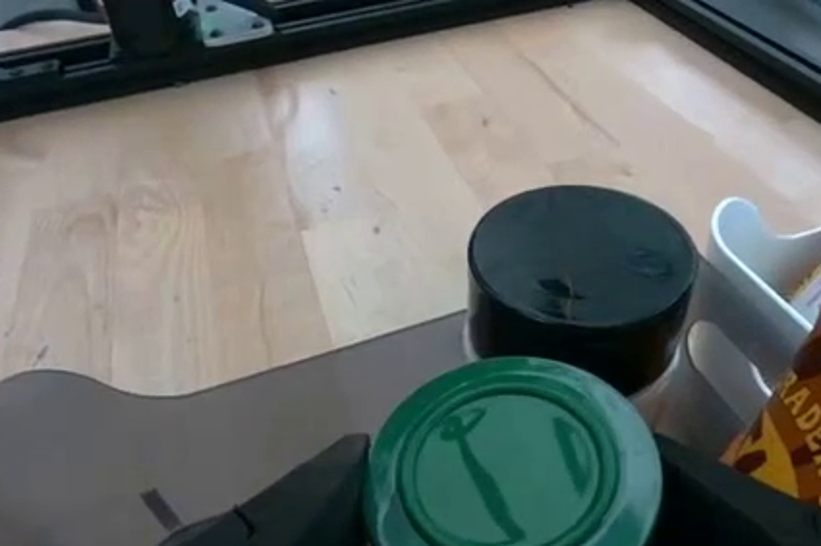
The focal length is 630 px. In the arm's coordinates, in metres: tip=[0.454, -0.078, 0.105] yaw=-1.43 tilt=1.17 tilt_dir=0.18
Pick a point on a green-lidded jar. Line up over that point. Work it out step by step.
Green-lidded jar: at (516, 481)
Where the gripper would land: (499, 458)
Gap right in the image ≈ 0.002 m
Gap up in the image ≈ -0.011 m
Image right, in the arm's axes = (cos(yaw), sin(yaw)) = (cos(-1.43), sin(-1.43)) = (0.140, -0.990)
Image up, in the arm's axes = (-sin(yaw), cos(yaw)) = (0.990, 0.140)
Move = gap right × image right + gap up × image up = 0.002 × (0.140, -0.990) + (-0.011) × (0.990, 0.140) = (-0.011, -0.004) m
Target = tip + move = (0.454, -0.078) + (-0.011, -0.004) = (0.443, -0.082) m
Length of the move = √((-0.011)² + (-0.004)²) = 0.012 m
Lined up already (within 0.02 m)? 0.012 < 0.02, so yes
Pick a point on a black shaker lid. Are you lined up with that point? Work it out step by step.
Black shaker lid: at (578, 271)
Where the gripper would land: (499, 458)
Gap right in the image ≈ 0.017 m
Gap up in the image ≈ 0.030 m
Image right, in the arm's axes = (cos(yaw), sin(yaw)) = (cos(-1.43), sin(-1.43)) = (0.140, -0.990)
Image up, in the arm's axes = (-sin(yaw), cos(yaw)) = (0.990, 0.140)
Move = gap right × image right + gap up × image up = 0.017 × (0.140, -0.990) + 0.030 × (0.990, 0.140) = (0.032, -0.013) m
Target = tip + move = (0.454, -0.078) + (0.032, -0.013) = (0.486, -0.091) m
Length of the move = √(0.032² + (-0.013)²) = 0.035 m
Lined up (within 0.02 m)? 0.035 ≥ 0.02, so no
